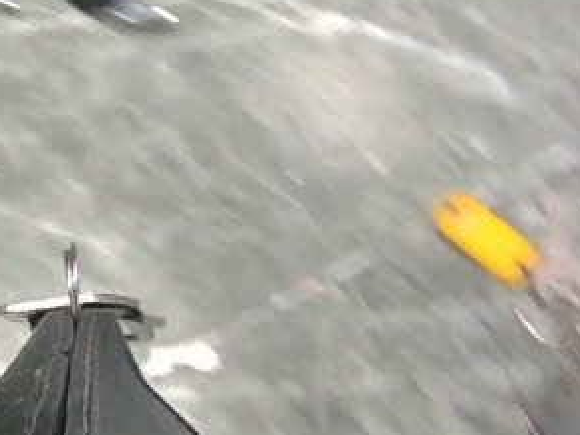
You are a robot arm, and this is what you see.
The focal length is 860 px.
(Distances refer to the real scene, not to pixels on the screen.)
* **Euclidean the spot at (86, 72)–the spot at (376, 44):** 14.2 centimetres
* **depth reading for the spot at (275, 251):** 39.2 centimetres
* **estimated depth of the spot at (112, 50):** 42.9 centimetres
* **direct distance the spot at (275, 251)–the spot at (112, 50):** 13.5 centimetres
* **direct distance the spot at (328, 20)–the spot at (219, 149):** 8.7 centimetres
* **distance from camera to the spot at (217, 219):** 39.6 centimetres
